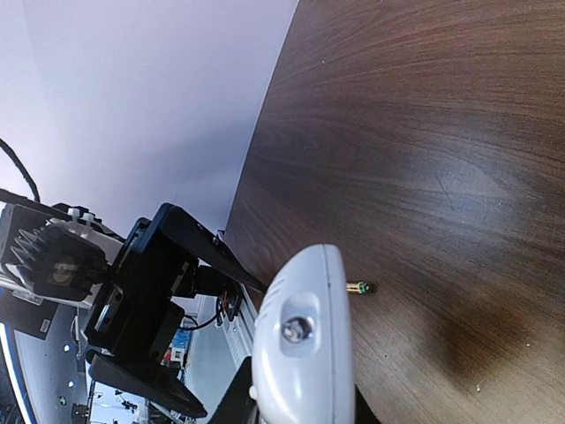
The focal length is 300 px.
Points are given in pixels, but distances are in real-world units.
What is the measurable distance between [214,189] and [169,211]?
583mm

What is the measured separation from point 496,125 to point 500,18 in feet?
0.312

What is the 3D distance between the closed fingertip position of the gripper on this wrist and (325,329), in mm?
55

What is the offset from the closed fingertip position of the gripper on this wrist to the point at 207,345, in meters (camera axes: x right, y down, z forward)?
(-0.201, 0.288, 0.595)

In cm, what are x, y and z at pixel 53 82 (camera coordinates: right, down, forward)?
(-58.4, -31.9, 54.3)

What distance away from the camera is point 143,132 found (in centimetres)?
65.9

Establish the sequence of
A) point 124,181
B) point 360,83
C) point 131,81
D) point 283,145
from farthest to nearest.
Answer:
1. point 124,181
2. point 131,81
3. point 283,145
4. point 360,83

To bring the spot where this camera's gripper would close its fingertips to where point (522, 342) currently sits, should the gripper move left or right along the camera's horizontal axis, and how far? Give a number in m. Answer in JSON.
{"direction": "right", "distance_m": 0.131}

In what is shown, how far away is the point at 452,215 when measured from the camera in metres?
0.190

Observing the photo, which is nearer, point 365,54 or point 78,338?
point 365,54

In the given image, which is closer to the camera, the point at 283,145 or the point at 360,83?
the point at 360,83

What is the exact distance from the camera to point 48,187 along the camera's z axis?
0.607m

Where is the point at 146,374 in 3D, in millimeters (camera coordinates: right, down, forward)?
(-95, 111, 167)

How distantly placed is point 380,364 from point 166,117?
26.80 inches

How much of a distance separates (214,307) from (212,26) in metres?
0.697

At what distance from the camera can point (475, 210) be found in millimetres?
173

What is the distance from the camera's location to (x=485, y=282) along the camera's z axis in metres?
0.155

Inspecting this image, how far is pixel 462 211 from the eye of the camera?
18.2 centimetres

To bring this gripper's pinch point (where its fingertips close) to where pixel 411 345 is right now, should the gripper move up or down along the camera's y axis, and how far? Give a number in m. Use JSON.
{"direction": "down", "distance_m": 0.046}

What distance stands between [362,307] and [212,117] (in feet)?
1.973

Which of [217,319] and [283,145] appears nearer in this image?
[283,145]

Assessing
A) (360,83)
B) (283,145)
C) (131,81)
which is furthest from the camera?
(131,81)

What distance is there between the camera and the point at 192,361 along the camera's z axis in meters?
0.828

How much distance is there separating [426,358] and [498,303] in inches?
2.61

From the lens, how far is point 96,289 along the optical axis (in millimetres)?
164

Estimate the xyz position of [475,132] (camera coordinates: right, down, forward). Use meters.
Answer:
(0.135, -0.056, 0.181)

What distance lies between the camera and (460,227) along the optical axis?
0.182m
